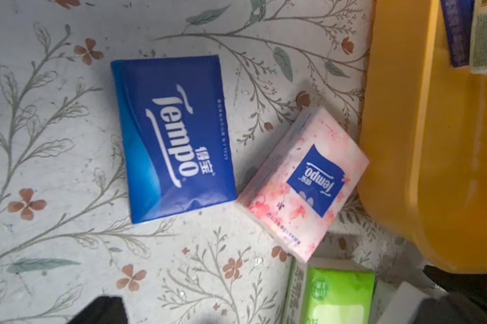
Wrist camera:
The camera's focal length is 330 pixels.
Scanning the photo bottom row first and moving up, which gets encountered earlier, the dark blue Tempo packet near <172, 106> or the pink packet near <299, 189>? the pink packet
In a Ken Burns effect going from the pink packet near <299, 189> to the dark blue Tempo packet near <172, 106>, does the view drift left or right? left
